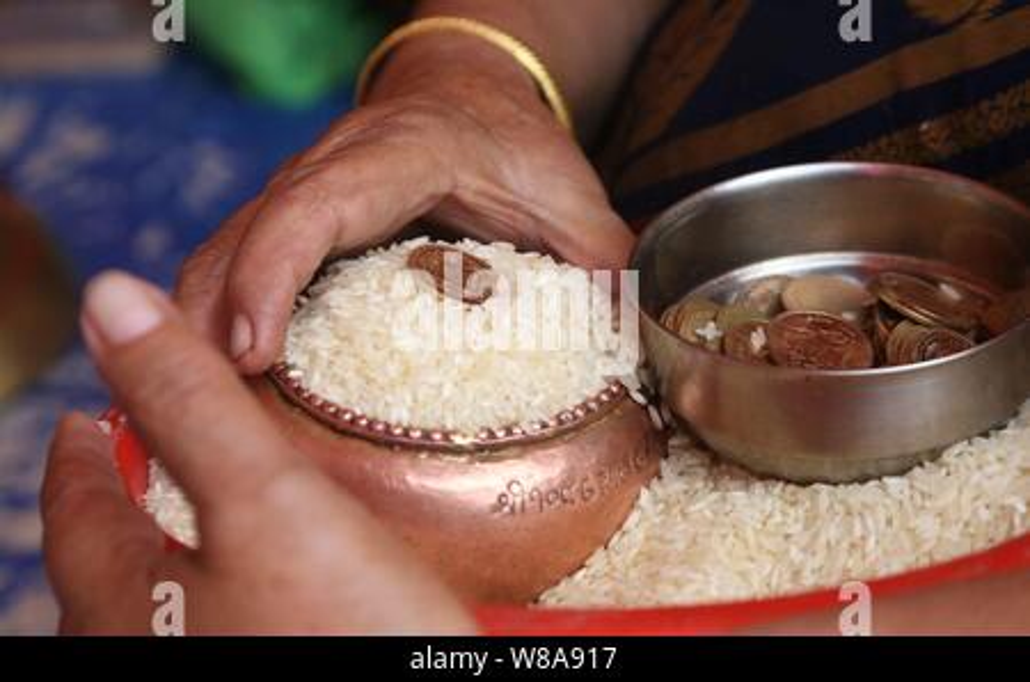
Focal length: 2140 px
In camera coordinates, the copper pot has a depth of 54.2cm.
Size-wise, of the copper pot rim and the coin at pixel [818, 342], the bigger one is the copper pot rim.
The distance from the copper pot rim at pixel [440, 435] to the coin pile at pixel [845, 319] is 12.5cm.
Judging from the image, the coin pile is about 10.0cm long.
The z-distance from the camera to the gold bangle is 67.1cm.
